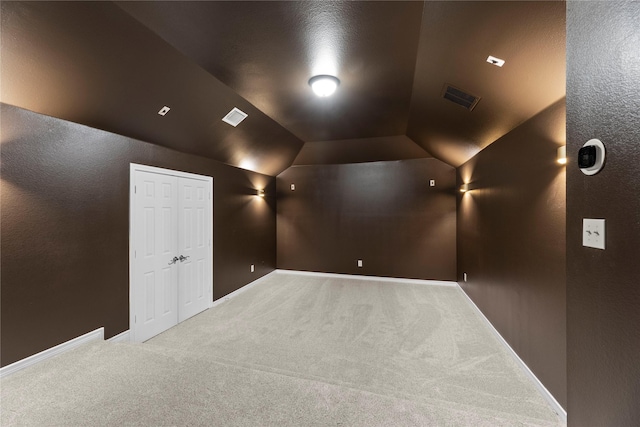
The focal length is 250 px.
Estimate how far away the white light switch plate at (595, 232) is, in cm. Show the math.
Edge pixels: (594, 218), (594, 248)
Physical span ~ 12.2 cm
Span in pixels = 248 - 218 = 30 px
Distance = focal length * physical span / span in pixels = 250 * 12.2 / 30 = 101.7 cm
